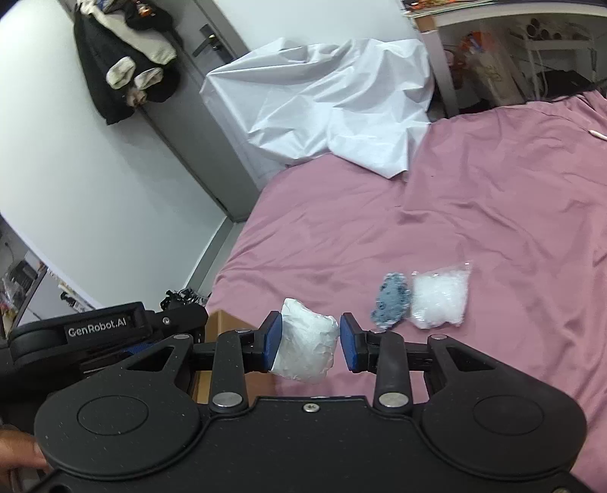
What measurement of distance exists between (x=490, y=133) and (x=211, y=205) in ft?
5.247

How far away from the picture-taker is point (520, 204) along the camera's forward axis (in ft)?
0.943

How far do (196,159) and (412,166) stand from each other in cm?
138.1

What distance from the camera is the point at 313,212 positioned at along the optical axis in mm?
531

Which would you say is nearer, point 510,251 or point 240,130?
point 510,251

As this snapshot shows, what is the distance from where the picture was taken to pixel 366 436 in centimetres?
4.6

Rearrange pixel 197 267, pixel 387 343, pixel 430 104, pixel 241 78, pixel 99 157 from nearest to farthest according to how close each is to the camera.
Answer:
pixel 387 343 < pixel 430 104 < pixel 241 78 < pixel 99 157 < pixel 197 267

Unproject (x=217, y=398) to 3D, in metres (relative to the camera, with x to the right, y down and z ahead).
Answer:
(-0.021, 0.034, 0.056)

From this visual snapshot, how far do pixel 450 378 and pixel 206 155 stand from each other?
5.281ft

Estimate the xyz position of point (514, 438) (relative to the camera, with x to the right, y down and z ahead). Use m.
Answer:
(0.040, 0.038, 0.036)

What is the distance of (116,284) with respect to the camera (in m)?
1.128

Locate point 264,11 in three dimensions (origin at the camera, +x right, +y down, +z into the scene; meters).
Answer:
(-0.175, -0.896, 0.774)

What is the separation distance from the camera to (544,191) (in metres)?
0.278

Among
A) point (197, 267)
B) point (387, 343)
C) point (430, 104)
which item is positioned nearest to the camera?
point (387, 343)

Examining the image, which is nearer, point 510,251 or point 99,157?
point 510,251

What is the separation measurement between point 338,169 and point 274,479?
1.928ft

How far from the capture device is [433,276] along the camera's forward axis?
28.7 centimetres

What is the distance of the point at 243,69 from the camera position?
0.689 m

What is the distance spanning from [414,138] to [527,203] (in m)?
0.269

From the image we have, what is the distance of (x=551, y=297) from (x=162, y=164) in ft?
5.569

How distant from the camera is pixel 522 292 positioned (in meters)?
0.219

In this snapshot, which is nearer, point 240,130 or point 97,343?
point 97,343

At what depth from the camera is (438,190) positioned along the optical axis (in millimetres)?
391
